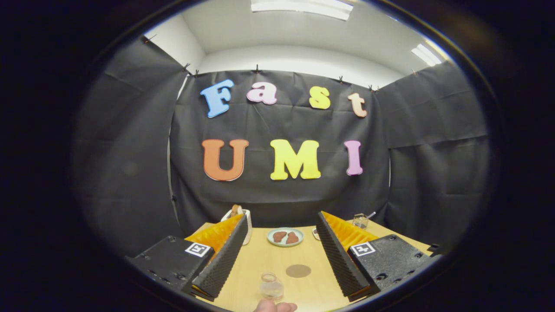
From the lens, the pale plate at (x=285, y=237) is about 66.2cm away.
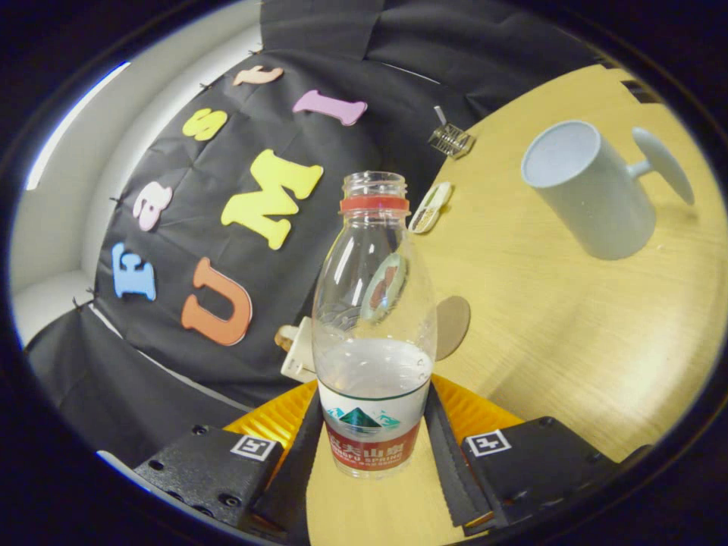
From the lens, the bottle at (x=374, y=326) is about 9.2cm away.
